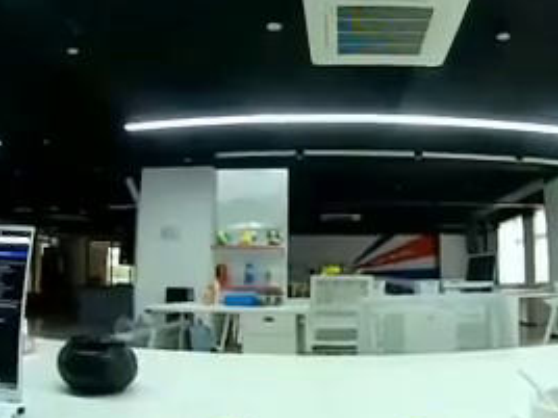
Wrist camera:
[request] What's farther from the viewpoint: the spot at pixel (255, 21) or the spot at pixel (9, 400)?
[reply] spot at pixel (255, 21)
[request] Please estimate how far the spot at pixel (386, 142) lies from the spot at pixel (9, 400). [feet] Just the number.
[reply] 15.8
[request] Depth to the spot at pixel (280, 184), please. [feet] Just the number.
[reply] 14.3
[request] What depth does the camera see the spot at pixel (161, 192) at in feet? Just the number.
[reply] 18.4
